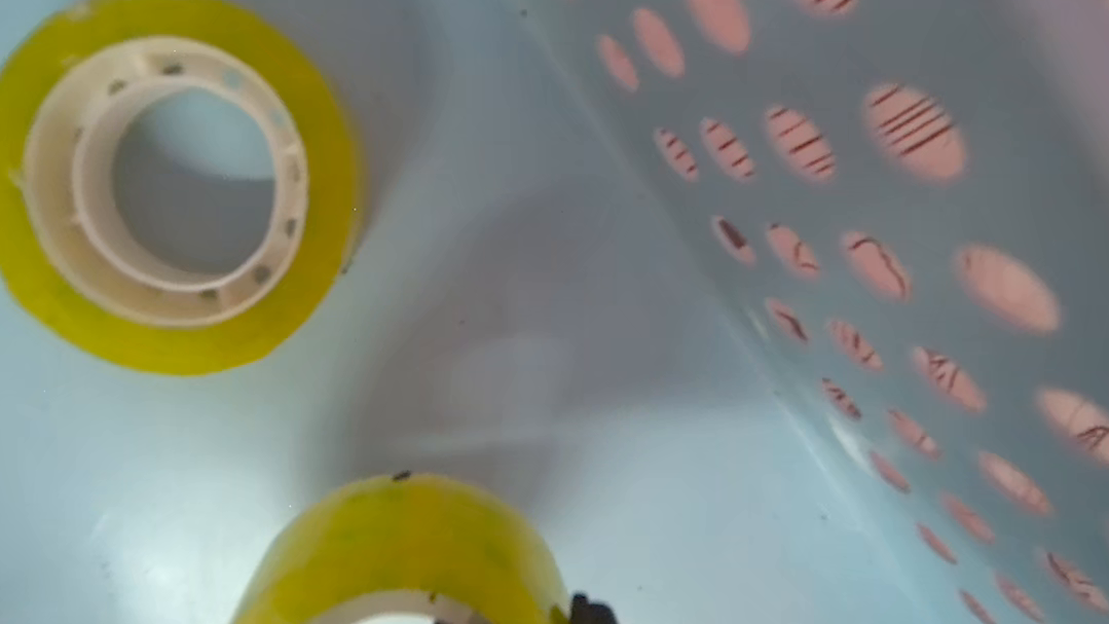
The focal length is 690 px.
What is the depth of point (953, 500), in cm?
9.9
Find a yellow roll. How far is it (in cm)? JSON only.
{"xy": [143, 17], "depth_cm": 9.1}
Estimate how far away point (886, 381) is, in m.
0.093
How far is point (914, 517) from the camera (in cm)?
11.7
